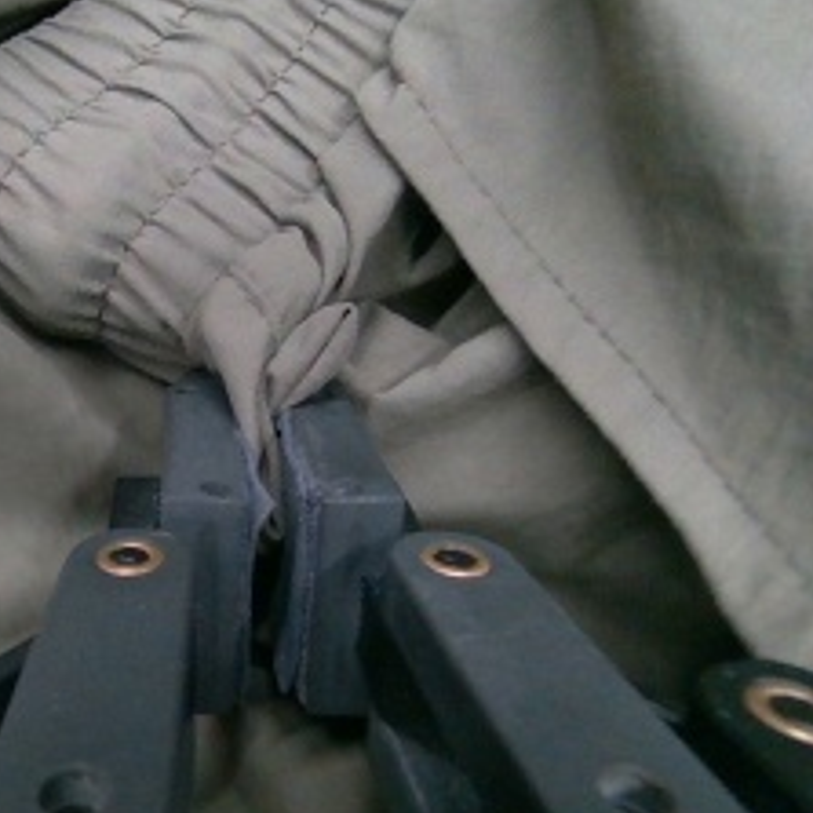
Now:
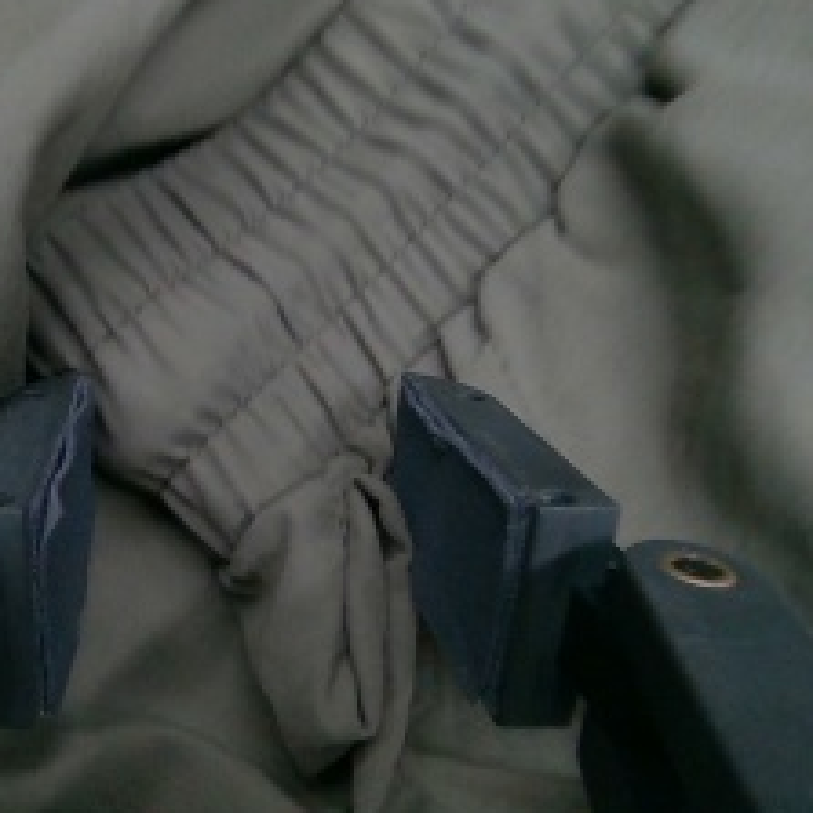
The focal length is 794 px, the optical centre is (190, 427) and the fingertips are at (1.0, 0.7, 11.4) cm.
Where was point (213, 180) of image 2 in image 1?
[90, 25]
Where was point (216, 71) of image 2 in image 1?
out of view
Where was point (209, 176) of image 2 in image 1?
[86, 23]
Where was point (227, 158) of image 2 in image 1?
[106, 3]
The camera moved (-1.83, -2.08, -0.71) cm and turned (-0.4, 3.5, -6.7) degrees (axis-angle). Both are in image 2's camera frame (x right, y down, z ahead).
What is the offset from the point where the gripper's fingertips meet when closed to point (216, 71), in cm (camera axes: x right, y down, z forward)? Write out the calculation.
In image 1: out of view, so can't triangulate
Depth ≈ 11.9 cm
Right of the camera = (x - centre x) * depth / focal length = (216 - 190) * 11.9 / 794 = 0.4 cm
Down from the camera = (y - centre y) * depth / focal length = (71 - 427) * 11.9 / 794 = -5.3 cm
Offset = (right, down, depth) - fingertips = (0.4, -5.3, 11.9) - (1.0, 0.7, 11.4) = (-0.6, -6.0, 0.5) cm
Would the fingertips close on that exact spot? no
